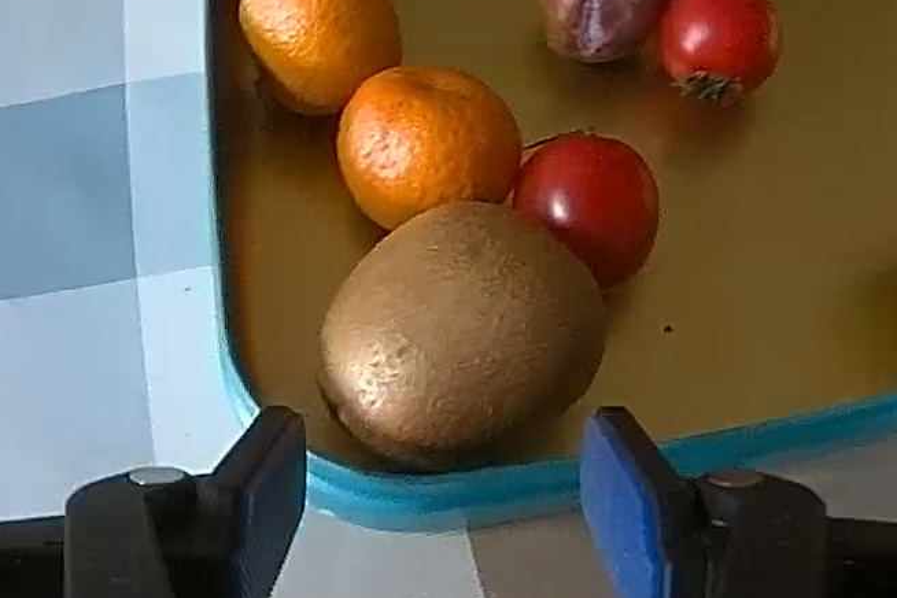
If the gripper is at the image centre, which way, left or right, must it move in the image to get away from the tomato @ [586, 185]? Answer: left
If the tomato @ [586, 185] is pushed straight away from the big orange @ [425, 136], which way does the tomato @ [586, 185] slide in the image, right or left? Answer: right
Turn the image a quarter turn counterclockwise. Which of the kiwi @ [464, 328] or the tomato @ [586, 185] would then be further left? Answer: the tomato
